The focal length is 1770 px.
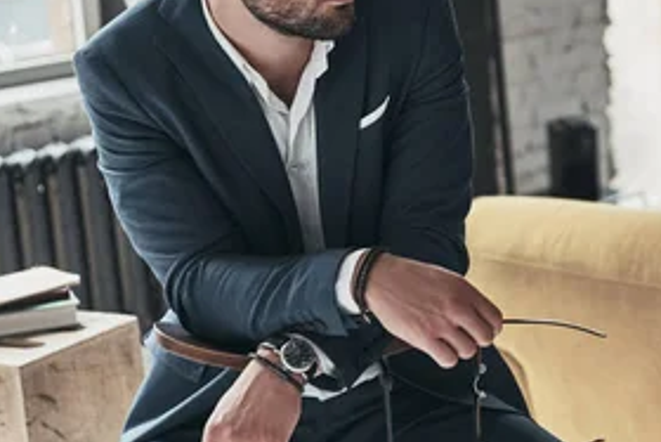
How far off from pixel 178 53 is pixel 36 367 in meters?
0.81

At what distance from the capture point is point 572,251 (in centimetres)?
289

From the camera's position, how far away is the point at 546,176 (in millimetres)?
5559

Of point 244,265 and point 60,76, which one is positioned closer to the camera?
point 244,265

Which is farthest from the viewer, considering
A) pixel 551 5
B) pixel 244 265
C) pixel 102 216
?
pixel 551 5

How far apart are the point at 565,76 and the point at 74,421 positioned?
9.92 ft

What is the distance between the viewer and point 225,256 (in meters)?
2.18

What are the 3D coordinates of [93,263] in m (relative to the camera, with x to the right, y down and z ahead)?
(-0.59, 0.11, 4.49)

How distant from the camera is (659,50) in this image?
636 cm

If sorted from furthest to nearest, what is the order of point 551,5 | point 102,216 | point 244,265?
point 551,5
point 102,216
point 244,265

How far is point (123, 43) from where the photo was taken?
7.41 feet

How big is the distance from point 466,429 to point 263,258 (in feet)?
1.10

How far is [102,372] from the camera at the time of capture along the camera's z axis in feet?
9.74

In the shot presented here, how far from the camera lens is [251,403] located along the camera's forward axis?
6.62 ft

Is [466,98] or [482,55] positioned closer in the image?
[466,98]

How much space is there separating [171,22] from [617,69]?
412cm

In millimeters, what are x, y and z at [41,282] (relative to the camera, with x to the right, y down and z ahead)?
(-494, 105, 3075)

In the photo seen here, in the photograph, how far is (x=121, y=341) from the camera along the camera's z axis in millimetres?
3009

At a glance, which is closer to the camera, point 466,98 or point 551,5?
point 466,98

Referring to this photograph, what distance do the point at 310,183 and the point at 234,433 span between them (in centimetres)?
40

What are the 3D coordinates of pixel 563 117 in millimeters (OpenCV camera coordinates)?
(738, -330, 5598)

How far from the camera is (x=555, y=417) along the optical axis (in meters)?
3.09

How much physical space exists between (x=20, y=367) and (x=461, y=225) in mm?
868
